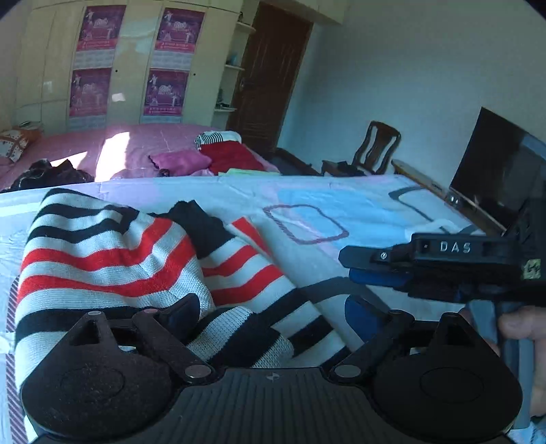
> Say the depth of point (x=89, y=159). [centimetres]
It's 104 centimeters away.
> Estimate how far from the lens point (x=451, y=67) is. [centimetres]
Somewhere near 146 centimeters.
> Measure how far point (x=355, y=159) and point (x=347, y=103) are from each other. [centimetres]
Around 70 centimeters.
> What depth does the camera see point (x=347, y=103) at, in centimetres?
About 251 centimeters from the camera.
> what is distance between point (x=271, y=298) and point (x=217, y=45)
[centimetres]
Around 256 centimeters, point to point.
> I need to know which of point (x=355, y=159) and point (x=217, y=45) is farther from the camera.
Point (x=355, y=159) is further away.
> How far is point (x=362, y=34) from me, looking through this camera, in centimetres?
Looks like 209 centimeters.
